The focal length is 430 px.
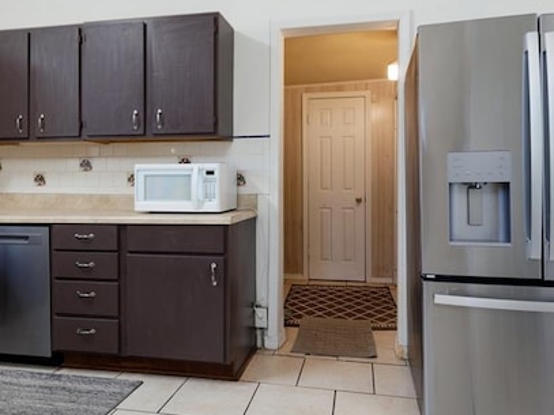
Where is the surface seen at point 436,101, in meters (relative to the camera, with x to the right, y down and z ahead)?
(0.67, -0.45, 1.84)

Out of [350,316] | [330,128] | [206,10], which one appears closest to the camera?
[206,10]

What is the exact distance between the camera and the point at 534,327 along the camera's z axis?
180cm

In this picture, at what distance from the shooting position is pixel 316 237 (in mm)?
5389

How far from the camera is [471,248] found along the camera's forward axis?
1.83m

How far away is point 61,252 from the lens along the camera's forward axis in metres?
2.49

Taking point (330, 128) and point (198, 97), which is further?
point (330, 128)

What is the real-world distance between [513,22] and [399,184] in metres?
1.26

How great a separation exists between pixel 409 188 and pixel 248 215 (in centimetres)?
96

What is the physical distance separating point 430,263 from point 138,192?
5.53 ft

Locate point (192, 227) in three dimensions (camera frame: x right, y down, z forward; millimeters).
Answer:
(-470, 110, 2383)

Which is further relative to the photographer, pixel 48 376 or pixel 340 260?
pixel 340 260

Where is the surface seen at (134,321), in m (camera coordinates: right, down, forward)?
(-0.82, 0.65, 2.47)

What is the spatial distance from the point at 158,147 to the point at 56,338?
4.49 feet

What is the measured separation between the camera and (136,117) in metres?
2.69

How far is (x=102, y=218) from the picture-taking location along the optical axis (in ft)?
8.00

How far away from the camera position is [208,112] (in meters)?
2.61

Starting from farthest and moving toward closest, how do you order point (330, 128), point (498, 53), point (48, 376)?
1. point (330, 128)
2. point (48, 376)
3. point (498, 53)

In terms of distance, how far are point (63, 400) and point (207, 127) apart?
1.67 m

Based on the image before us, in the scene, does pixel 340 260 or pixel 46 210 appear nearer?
pixel 46 210

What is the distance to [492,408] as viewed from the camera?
73.2 inches

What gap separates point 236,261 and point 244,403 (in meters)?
0.73

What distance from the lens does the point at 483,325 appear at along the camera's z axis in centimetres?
184
